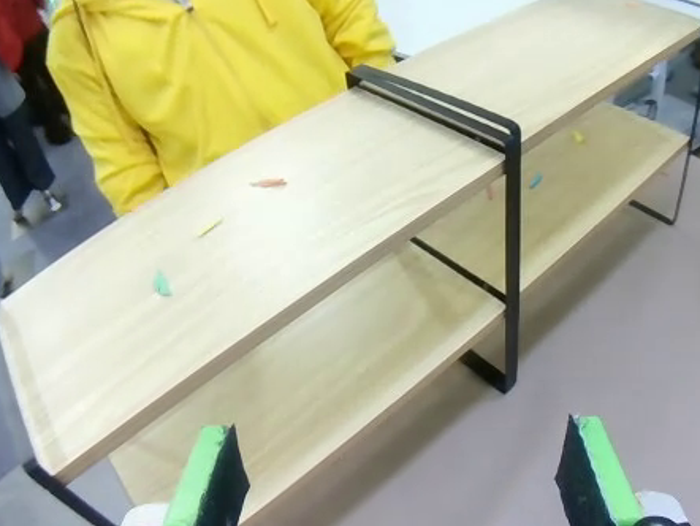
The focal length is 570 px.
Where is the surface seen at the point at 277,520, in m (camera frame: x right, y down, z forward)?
(-0.086, 0.292, 0.608)

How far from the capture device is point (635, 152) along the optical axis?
691 mm

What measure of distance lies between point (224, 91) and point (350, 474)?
18.98 inches

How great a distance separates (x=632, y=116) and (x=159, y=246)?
674 millimetres

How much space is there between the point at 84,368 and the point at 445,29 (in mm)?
1398

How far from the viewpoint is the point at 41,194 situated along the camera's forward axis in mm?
2491

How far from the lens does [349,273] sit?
1.281ft

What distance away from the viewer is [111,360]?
0.365 meters

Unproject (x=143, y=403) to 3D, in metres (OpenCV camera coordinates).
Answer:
(-0.130, 0.086, 0.336)

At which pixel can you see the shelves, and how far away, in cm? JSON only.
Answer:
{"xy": [360, 213], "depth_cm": 42.1}

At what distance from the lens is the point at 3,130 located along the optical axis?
217.5cm

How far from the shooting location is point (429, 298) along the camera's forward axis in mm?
589

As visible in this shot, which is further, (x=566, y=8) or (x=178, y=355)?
(x=566, y=8)

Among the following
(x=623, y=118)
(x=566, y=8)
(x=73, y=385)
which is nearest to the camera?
(x=73, y=385)

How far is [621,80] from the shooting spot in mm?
507

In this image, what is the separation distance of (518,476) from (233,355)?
38.7 centimetres

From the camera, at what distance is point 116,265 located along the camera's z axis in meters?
0.436

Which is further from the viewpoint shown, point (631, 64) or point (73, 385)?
point (631, 64)
